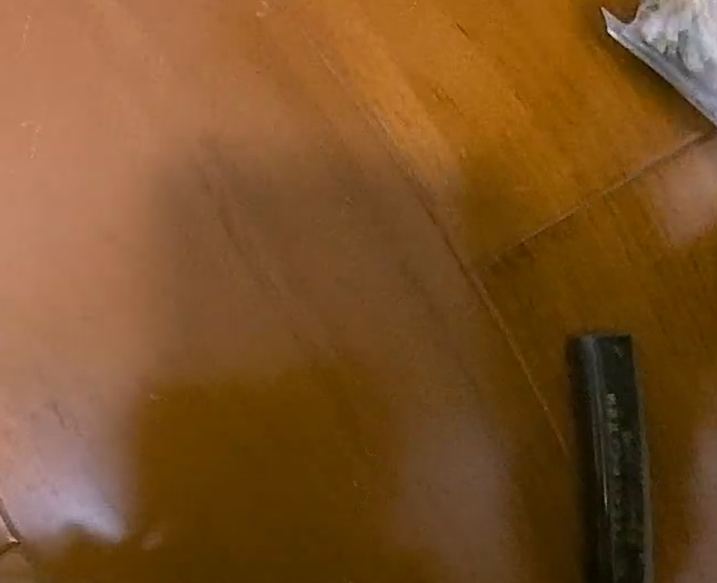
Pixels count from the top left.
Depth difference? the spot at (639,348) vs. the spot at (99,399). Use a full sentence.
Measured from the camera, the spot at (639,348) sits behind the spot at (99,399) by 0.031 m.
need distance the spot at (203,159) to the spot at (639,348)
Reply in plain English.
Straight-line distance, the spot at (203,159) to the spot at (639,348): 0.130 m.
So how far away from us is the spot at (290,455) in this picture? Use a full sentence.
The spot at (290,455) lies at roughly 0.161 m from the camera.
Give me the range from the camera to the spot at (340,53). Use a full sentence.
The spot at (340,53) sits 0.187 m from the camera.
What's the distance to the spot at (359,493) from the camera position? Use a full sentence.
The camera sees the spot at (359,493) at a depth of 0.162 m.
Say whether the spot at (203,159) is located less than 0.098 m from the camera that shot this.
No
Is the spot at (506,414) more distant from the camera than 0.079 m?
Yes
